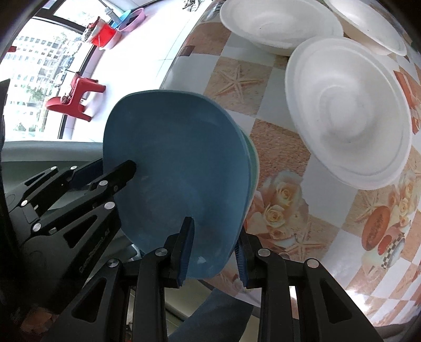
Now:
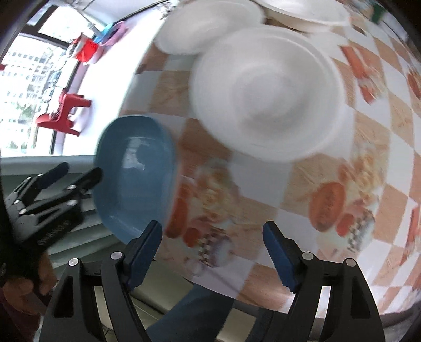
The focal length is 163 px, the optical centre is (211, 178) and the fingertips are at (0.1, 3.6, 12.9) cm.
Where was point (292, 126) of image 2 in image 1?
[363, 149]
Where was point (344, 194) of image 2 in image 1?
[389, 218]
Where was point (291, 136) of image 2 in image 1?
[362, 160]
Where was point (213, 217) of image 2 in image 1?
[276, 235]
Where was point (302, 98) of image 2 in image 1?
[372, 122]
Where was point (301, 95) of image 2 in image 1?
[371, 118]
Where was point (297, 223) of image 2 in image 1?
[351, 242]
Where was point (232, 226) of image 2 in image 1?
[294, 244]
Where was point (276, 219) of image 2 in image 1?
[335, 238]
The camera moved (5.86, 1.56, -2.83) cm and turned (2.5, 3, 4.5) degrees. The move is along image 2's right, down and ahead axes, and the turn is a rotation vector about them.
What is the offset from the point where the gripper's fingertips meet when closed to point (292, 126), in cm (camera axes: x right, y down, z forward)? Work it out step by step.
Same point in image 1: (363, 149)
Lens distortion: too large to triangulate
Estimated depth ≈ 13.9 cm
Right of the camera ≈ 7.9 cm
Down from the camera ≈ -5.1 cm
From the fingertips = (right, down, depth) − fingertips = (7.9, -5.1, 13.9) − (0.1, 3.6, 12.9) = (7.8, -8.7, 1.0) cm
Between the fingers? no
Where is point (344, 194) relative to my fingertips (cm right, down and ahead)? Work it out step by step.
Same point in image 1: (389, 218)
Lens distortion: too large to triangulate
Estimated depth ≈ 13.0 cm
Right of the camera ≈ 14.2 cm
Down from the camera ≈ 1.7 cm
From the fingertips = (right, down, depth) − fingertips = (14.2, 1.7, 13.0) − (0.1, 3.6, 12.9) = (14.1, -1.9, 0.1) cm
Between the fingers? no
